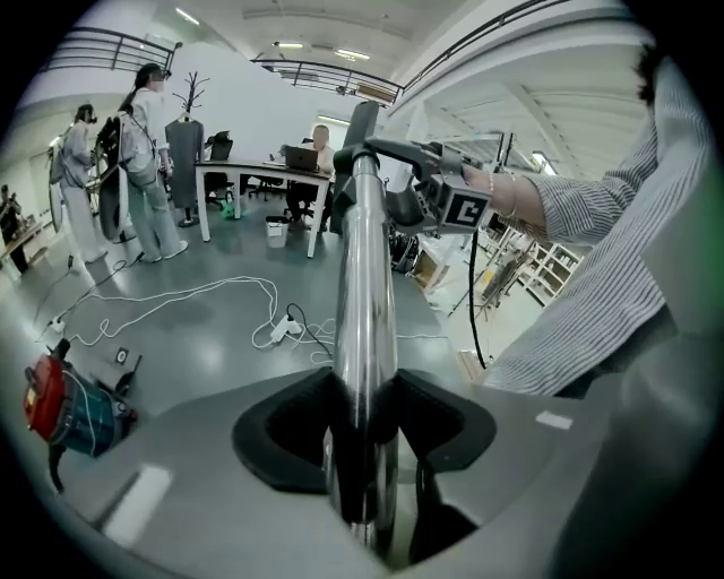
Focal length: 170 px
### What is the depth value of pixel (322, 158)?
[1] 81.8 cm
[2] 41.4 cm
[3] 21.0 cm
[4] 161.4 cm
4

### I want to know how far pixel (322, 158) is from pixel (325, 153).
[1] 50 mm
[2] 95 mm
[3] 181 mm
2

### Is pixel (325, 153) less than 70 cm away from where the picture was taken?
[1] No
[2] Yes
1

